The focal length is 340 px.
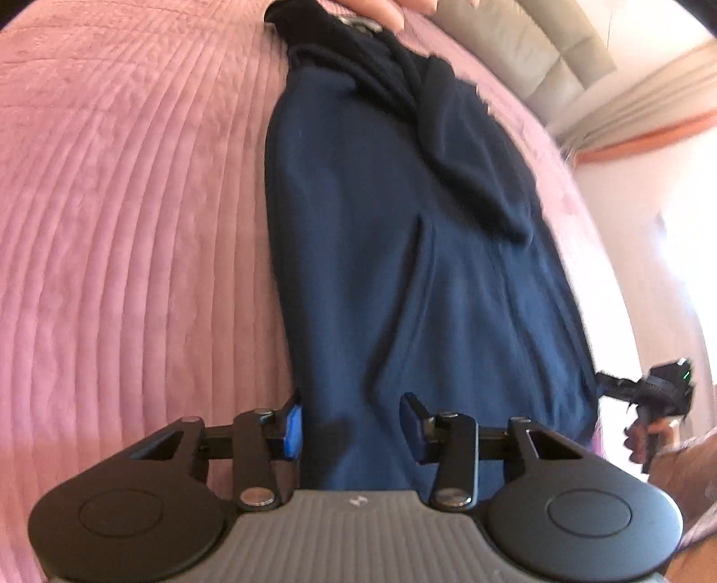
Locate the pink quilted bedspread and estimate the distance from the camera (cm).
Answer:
(135,224), 13.4 cm

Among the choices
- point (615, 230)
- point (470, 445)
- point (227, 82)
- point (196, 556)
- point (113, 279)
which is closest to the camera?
point (196, 556)

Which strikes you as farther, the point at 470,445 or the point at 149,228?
the point at 149,228

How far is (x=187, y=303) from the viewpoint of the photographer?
141 mm

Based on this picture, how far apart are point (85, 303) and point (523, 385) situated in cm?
32.4

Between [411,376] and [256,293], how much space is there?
10.5 cm

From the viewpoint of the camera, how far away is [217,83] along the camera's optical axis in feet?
0.631

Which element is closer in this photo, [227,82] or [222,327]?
[222,327]

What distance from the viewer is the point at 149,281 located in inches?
5.20

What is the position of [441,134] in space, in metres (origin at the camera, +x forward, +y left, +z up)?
(0.325, -0.096, 0.205)

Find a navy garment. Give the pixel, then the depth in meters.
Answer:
(403,251), 0.234 meters

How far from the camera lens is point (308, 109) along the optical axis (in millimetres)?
221

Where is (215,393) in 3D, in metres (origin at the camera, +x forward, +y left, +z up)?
(0.138, 0.064, -0.036)

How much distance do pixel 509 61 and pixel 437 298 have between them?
1.435 meters

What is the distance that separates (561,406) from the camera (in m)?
0.303

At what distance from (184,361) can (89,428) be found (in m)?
0.056

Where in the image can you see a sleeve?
[453, 135]

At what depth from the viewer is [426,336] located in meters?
0.220

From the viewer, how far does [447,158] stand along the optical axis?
0.322m

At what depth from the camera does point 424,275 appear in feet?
0.775
